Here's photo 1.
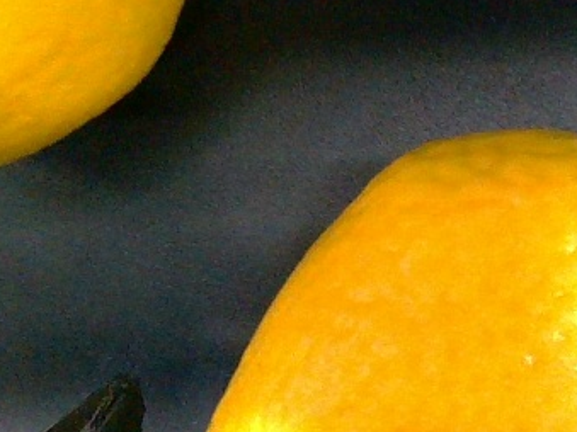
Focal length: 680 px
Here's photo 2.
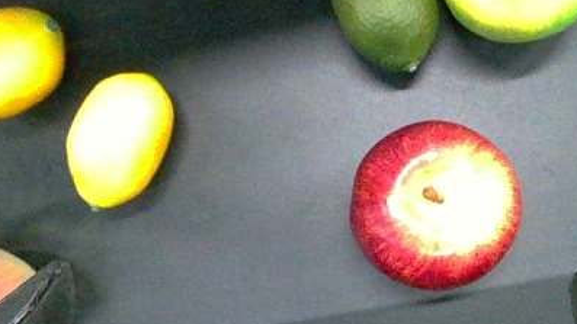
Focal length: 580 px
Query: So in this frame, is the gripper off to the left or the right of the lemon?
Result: Right.
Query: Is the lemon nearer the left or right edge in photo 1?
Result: Right.
